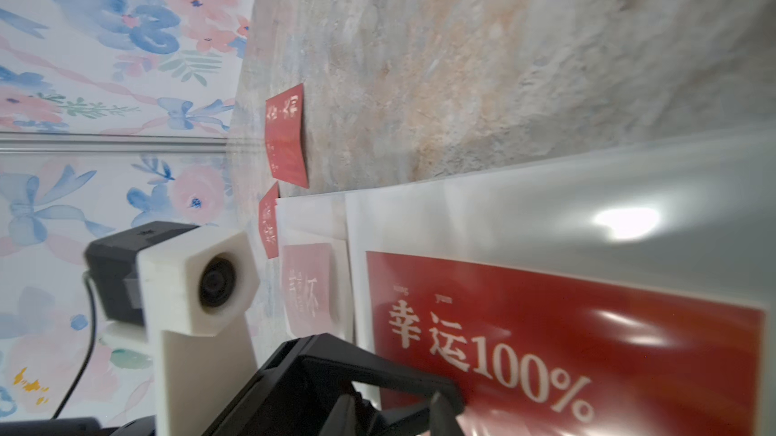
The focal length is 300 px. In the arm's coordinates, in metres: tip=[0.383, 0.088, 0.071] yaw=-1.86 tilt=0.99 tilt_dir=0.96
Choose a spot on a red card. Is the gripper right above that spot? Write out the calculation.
Red card: at (285, 104)
Going straight down, the gripper lands at: (495, 362)
Error right in the picture: about -0.299 m
Error up in the picture: about 0.138 m
Picture right, in the arm's axes = (cos(yaw), sin(yaw)) = (cos(-1.86), sin(-1.86)) = (-0.285, -0.958)
Picture up, in the arm's axes = (-sin(yaw), cos(yaw)) = (0.958, -0.285)
Move = error right * picture right + error up * picture up = -0.299 * (-0.285, -0.958) + 0.138 * (0.958, -0.285) = (0.217, 0.247) m
Goal = tip + move = (0.383, 0.088) + (0.217, 0.247) = (0.600, 0.335) m
Length of the move = sqrt(0.217^2 + 0.247^2) = 0.329 m
Lined up (within 0.02 m)? 0.329 >= 0.02, so no
